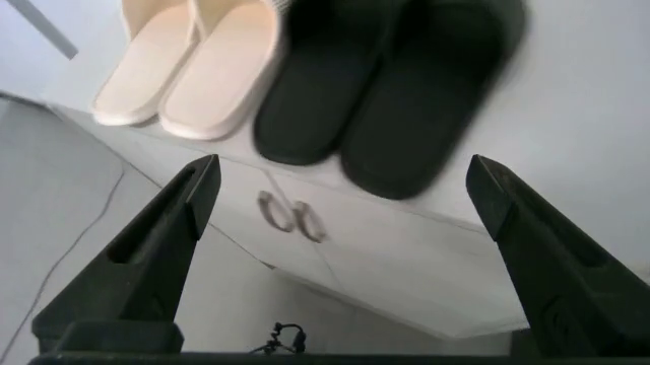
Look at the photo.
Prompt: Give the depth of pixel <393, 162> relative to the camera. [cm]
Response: Roughly 29.9 centimeters

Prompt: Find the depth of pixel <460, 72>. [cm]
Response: Roughly 31.2 centimeters

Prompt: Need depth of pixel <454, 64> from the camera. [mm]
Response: Roughly 316 millimeters

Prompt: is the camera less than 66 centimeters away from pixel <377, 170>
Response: Yep

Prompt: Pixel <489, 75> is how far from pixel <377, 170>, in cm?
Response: Roughly 13.7 centimeters

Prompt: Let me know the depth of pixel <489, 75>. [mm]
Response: Roughly 305 millimeters

